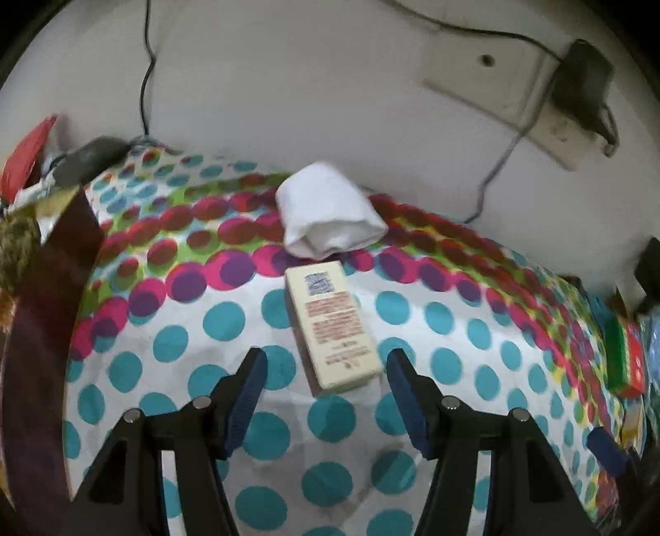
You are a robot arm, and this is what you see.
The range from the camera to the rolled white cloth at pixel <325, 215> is 0.141 meters.
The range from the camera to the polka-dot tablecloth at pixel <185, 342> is 0.122 meters.
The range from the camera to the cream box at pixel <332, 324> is 0.111 meters.
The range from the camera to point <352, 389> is 0.123 meters.
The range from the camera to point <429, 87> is 0.141 meters.
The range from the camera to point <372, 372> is 0.102 meters.
